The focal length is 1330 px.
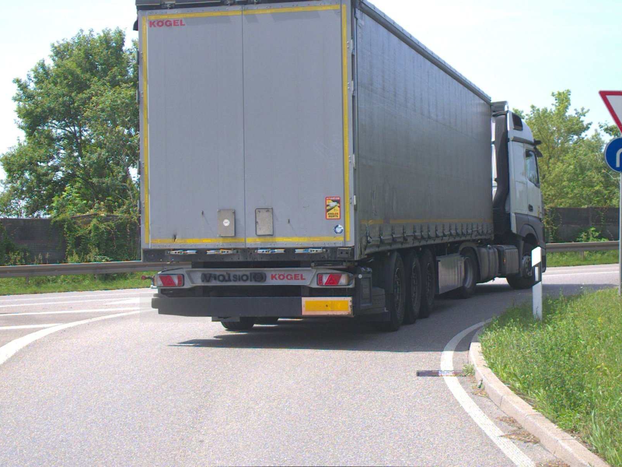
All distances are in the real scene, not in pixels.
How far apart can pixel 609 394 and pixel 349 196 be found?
5.46 m

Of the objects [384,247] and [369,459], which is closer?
[369,459]

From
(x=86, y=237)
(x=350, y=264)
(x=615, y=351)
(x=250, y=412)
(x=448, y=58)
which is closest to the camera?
(x=250, y=412)

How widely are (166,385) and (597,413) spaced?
435cm

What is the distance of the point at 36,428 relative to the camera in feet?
31.0

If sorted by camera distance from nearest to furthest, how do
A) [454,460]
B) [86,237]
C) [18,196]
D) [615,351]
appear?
[454,460] → [615,351] → [86,237] → [18,196]

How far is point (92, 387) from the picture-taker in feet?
38.2

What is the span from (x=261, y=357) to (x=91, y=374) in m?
2.17

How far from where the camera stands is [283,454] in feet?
27.9

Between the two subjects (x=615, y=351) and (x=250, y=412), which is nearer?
(x=250, y=412)

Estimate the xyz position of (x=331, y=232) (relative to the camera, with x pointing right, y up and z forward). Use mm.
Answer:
(225, 16, 14494)

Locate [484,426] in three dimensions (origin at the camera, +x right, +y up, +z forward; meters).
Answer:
(1.23, -1.36, 9.47)

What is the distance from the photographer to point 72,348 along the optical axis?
50.3ft

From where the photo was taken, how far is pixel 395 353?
14.7 meters

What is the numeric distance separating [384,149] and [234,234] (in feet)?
6.45

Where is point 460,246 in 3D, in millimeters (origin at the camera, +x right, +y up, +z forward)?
(2661, -234, 23783)

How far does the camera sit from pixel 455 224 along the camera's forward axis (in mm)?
21171

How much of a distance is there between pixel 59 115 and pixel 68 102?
63 cm

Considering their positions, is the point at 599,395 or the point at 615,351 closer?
the point at 599,395

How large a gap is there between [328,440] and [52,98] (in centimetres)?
4269

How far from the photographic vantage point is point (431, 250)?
19699 millimetres

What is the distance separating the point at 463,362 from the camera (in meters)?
13.7

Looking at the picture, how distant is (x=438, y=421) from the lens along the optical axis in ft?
32.1
